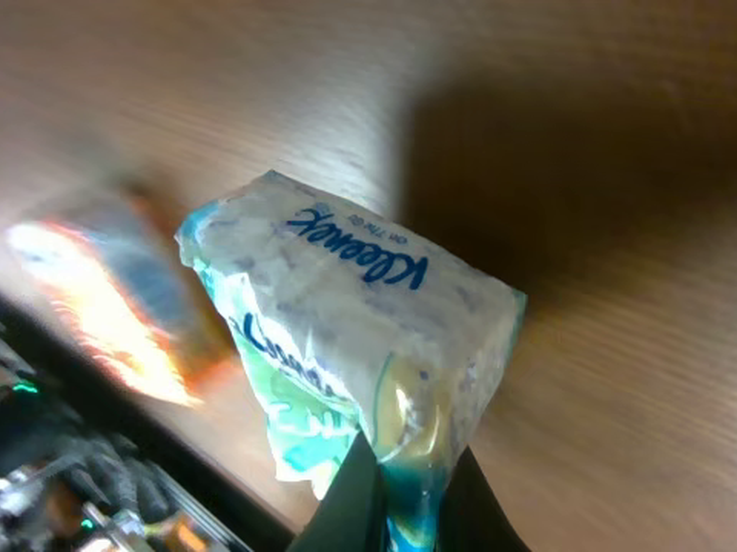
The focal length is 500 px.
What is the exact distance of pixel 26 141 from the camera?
219mm

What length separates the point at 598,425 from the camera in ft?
0.31

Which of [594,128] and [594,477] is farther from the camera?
[594,477]

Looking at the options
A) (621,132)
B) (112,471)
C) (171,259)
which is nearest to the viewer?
(621,132)

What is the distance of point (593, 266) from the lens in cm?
7.8

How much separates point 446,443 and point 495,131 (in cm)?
4.8

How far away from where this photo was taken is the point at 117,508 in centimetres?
40.6

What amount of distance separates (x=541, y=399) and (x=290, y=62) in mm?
85

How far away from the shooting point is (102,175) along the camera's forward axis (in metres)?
0.19

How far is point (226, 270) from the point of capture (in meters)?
0.09

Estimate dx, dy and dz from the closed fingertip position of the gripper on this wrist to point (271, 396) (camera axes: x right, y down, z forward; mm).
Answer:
(-27, -10, 7)

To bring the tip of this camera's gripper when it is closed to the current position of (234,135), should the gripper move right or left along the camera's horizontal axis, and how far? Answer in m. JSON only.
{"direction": "left", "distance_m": 0.040}

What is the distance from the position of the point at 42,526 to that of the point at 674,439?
19.14 inches

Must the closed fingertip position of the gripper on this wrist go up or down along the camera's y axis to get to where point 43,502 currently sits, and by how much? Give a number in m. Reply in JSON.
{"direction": "down", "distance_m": 0.145}

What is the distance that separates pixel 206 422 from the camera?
27.8 centimetres

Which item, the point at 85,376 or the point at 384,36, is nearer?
the point at 384,36

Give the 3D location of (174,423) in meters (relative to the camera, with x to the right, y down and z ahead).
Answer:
(-0.123, 0.095, 0.329)

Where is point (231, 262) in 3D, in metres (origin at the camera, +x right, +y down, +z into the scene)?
(-0.023, -0.002, 0.086)

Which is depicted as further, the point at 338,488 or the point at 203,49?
the point at 203,49

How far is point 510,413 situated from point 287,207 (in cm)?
6.6

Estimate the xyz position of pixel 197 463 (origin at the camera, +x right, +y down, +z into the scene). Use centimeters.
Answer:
(-11.5, 12.7, 34.6)

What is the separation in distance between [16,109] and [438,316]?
214mm

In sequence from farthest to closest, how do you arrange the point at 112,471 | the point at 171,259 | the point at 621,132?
the point at 112,471 → the point at 171,259 → the point at 621,132

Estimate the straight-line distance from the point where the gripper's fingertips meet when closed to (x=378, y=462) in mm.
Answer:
26

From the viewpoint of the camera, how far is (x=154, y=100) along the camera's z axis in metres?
0.14

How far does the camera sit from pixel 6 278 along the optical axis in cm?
40.8

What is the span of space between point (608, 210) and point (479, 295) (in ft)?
0.08
